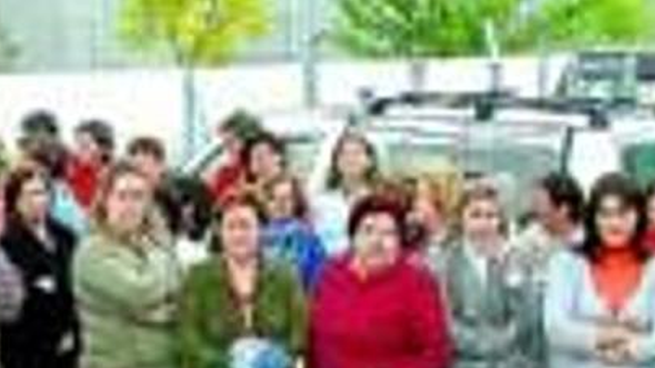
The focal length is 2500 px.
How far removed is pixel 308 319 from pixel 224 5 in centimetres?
4165

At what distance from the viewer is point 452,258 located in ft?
32.5

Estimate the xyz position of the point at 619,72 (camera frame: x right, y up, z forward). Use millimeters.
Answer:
(3066, 1169, 26368)

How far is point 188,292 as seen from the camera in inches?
359

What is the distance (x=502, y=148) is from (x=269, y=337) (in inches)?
157

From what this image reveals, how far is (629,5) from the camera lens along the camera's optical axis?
206 ft

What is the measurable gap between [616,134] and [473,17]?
42345 mm

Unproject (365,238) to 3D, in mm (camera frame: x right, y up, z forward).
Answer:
(142, -203, 9295)

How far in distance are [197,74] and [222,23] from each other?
343 inches

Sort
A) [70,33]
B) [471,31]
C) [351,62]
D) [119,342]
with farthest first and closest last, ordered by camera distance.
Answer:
[70,33] → [471,31] → [351,62] → [119,342]

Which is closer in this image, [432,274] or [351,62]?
[432,274]

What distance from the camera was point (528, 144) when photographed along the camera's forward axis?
1296 centimetres

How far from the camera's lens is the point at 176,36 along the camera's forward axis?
5054 cm

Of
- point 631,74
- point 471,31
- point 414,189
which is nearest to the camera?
point 414,189

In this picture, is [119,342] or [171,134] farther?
[171,134]

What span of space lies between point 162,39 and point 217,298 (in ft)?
142

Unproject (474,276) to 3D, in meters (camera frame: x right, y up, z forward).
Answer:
(0.58, -0.36, 9.84)

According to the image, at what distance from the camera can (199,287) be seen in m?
9.10

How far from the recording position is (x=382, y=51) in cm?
5625

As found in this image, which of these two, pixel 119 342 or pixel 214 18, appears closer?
pixel 119 342

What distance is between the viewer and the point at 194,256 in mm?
10609

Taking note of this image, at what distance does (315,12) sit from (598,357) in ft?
199

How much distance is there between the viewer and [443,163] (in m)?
12.9
